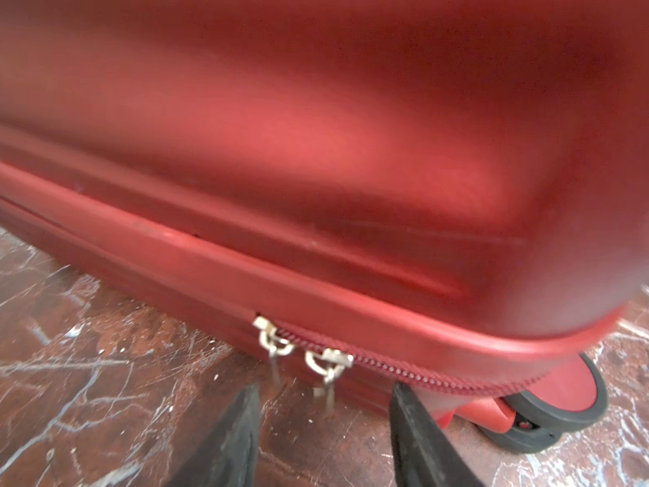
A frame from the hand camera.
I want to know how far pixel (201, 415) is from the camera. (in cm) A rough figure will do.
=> 18 cm
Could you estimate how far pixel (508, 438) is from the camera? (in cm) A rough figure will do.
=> 15 cm
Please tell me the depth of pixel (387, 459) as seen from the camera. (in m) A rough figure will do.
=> 0.16 m
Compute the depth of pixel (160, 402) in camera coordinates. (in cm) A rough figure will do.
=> 18 cm
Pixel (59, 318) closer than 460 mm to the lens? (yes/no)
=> yes
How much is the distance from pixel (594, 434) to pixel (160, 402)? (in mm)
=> 274 mm
